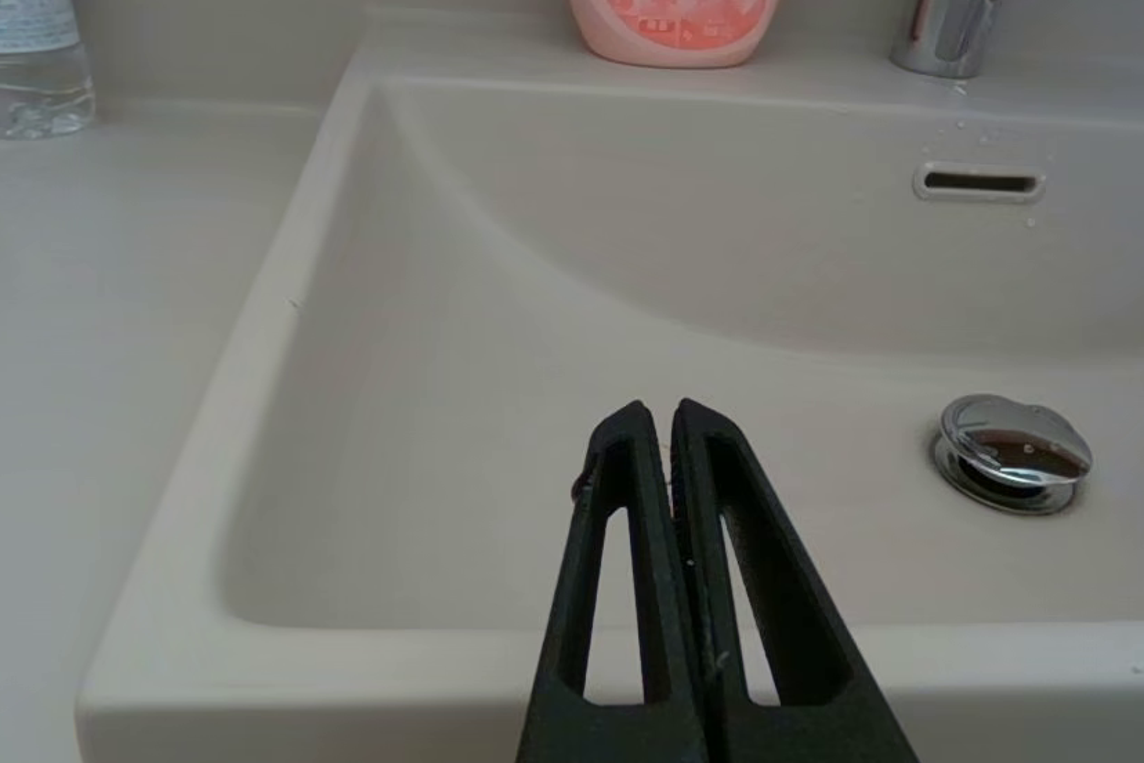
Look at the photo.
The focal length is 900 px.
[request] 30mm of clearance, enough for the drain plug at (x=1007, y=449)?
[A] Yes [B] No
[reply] [B]
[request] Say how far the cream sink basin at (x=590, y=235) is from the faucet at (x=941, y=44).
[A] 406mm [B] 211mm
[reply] [B]
